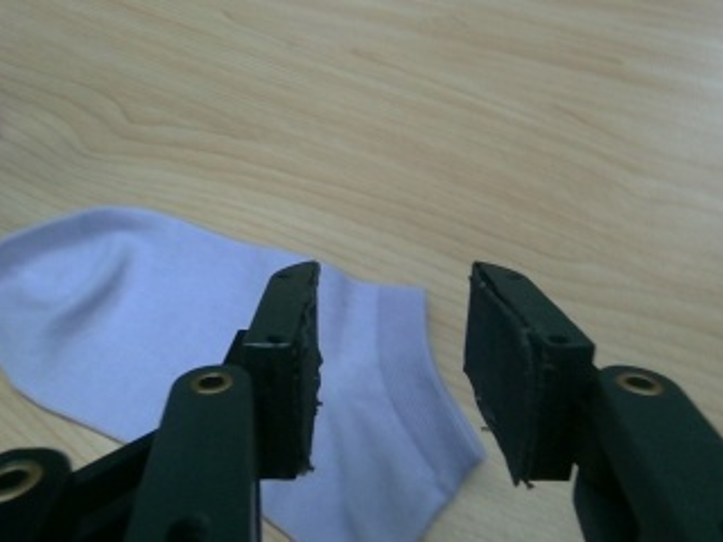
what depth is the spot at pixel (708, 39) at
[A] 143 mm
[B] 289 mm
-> B
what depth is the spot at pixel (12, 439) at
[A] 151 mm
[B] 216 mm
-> A
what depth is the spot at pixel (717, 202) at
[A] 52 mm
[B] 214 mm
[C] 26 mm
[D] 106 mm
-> B
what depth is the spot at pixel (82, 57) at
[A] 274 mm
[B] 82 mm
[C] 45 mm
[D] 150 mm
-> A
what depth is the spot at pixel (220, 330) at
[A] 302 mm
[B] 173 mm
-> B
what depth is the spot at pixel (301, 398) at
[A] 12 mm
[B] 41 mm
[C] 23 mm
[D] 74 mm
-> D
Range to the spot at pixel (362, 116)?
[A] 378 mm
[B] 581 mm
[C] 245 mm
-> C
